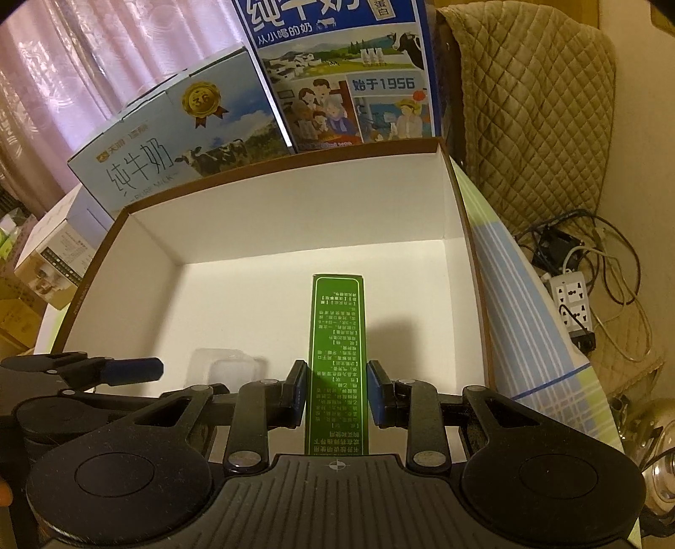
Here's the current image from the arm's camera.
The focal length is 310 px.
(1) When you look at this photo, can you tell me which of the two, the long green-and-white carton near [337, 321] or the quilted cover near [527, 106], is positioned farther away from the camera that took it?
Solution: The quilted cover.
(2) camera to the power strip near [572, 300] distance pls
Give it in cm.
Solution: Approximately 45.9 cm.
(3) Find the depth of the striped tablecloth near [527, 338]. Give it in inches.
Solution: Approximately 9.0 in.
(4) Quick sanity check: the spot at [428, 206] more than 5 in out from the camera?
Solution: Yes.
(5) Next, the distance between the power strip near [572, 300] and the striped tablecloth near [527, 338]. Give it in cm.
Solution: Approximately 35.5 cm.
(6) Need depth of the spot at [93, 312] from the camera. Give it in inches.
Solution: Approximately 10.0 in.
